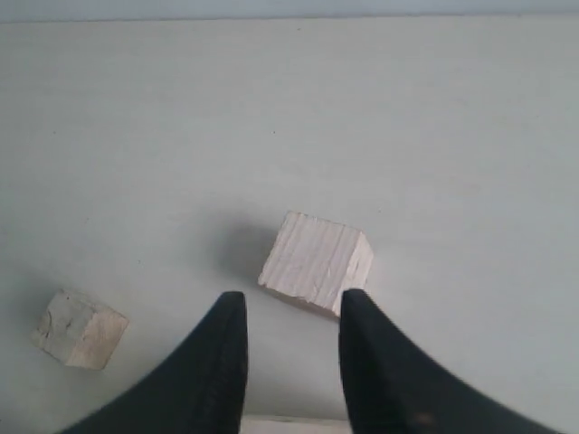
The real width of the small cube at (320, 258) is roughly 6 cm.
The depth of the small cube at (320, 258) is 26 cm.
